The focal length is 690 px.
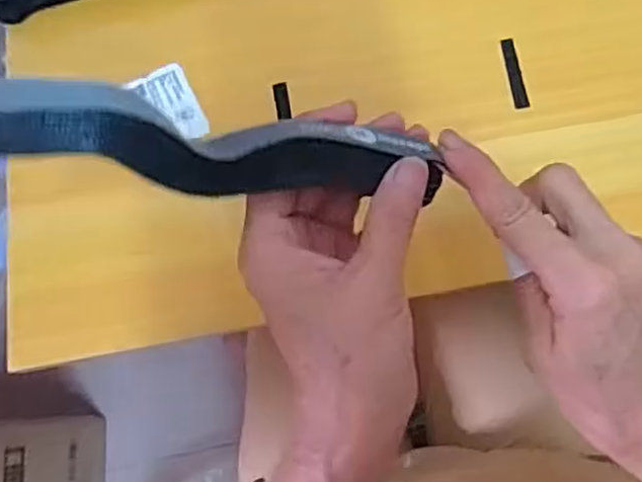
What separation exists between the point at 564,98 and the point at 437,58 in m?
0.105

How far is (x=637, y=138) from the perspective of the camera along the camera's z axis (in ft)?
1.599

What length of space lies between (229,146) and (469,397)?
348 mm

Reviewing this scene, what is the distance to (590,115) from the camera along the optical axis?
0.505 metres

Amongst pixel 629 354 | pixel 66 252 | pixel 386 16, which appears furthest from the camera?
pixel 386 16

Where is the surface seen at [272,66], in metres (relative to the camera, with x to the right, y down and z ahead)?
(-0.036, -0.138, 0.536)

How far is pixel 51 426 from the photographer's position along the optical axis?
0.810 metres

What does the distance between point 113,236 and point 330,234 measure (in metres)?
0.226

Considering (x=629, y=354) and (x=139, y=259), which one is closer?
(x=629, y=354)

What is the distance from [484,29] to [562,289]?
0.334 metres

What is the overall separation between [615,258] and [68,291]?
34.2 centimetres

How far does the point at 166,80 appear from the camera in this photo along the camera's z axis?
48.2 cm

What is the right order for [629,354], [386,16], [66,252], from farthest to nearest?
[386,16] > [66,252] > [629,354]

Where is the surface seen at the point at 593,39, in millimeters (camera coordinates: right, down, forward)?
(213, -157, 503)

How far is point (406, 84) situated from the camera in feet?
1.753

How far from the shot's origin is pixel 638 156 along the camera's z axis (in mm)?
487

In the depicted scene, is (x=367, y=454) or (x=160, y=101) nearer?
(x=367, y=454)

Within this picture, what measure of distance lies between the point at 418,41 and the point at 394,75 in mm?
35

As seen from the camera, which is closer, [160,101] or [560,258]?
[560,258]

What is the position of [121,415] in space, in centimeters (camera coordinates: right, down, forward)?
(-25.8, 22.5, 98.2)

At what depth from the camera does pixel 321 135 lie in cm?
25.9

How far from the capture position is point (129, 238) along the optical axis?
0.470 meters

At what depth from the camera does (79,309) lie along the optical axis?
463 mm
